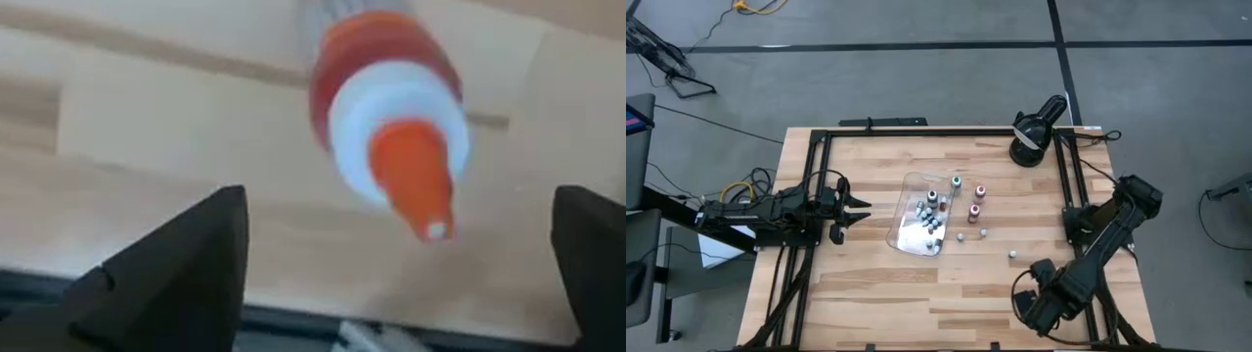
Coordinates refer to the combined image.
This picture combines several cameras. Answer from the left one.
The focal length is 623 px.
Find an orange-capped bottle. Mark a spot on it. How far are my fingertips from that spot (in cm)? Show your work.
Where the fingertips would meet: at (401, 206), depth ≈ 10.9 cm
Orange-capped bottle: at (379, 108), depth ≈ 12.1 cm
Forward = object depth − fingertip depth = 12.1 − 10.9 = 1.2 cm
Right of the fingertips ≈ -0.3 cm
Down from the fingertips ≈ -1.7 cm
Total distance = √(forward² + right² + down²) = √(1.2² + (-0.3)² + (-1.7)²) = 2.1 cm
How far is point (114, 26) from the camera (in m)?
0.21
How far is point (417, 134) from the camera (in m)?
0.12
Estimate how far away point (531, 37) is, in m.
0.23
